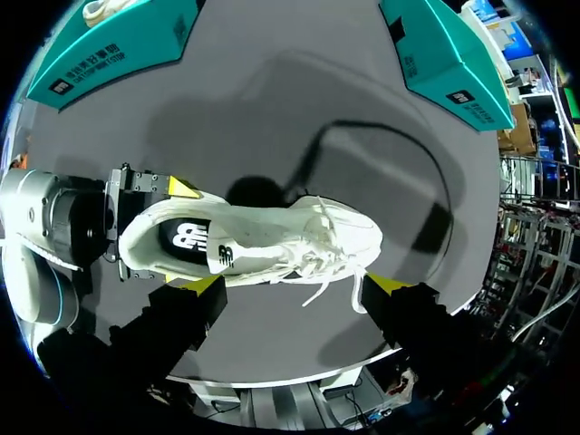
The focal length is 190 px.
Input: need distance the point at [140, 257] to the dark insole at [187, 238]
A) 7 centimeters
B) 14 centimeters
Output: A) 7 centimeters
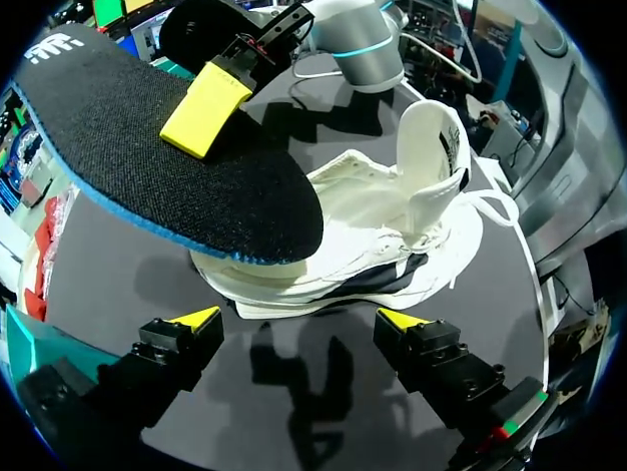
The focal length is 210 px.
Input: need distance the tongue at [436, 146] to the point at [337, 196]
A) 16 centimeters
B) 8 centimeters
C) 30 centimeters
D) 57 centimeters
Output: B) 8 centimeters
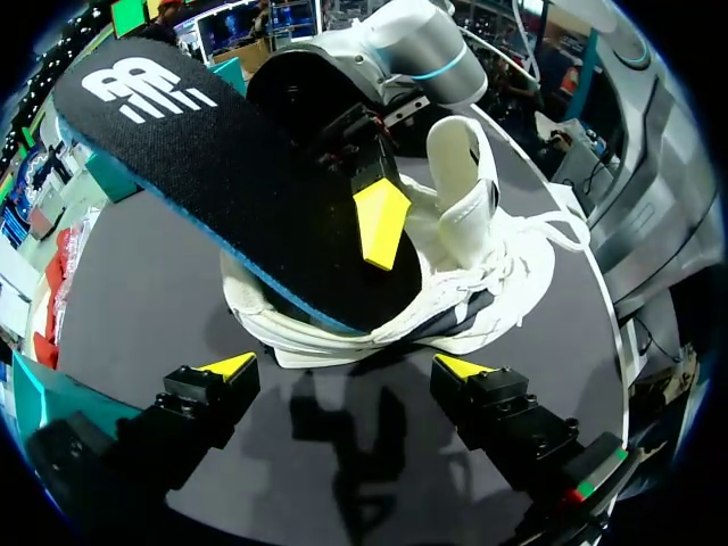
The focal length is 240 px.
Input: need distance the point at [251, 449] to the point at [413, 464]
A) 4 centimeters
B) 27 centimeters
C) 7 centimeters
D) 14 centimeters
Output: D) 14 centimeters
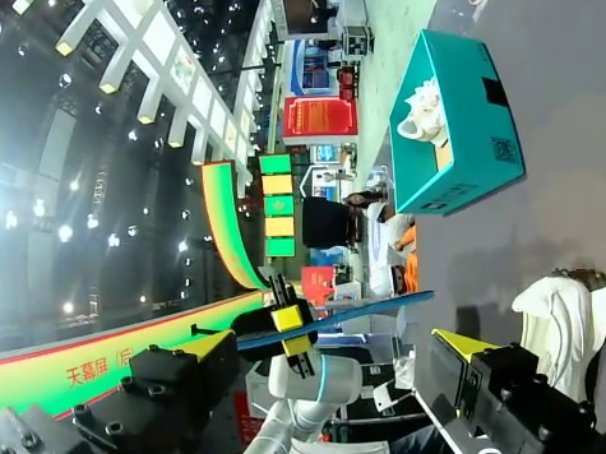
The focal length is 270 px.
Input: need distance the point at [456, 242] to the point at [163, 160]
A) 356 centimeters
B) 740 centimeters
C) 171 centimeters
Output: B) 740 centimeters
